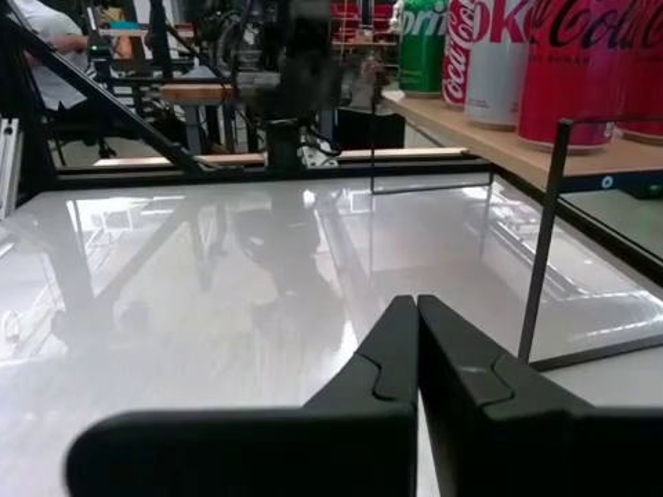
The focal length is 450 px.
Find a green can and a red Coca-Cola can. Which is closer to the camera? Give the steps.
Green can: pixel (421, 46), depth ≈ 53.2 cm
Red Coca-Cola can: pixel (582, 28), depth ≈ 27.1 cm
Comparison: 27.1 < 53.2
Closer to the camera: red Coca-Cola can
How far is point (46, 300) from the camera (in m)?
0.414
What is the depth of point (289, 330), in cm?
37.6
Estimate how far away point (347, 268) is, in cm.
47.4
